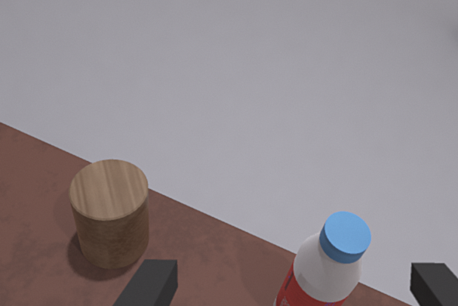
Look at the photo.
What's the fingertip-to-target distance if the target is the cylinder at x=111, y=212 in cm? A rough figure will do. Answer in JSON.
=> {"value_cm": 21}
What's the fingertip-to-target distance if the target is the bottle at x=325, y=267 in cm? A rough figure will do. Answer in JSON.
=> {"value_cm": 14}
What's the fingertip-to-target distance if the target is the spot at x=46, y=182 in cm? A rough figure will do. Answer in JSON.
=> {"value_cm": 34}
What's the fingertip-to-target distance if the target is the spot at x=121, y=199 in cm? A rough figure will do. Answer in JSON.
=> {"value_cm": 21}
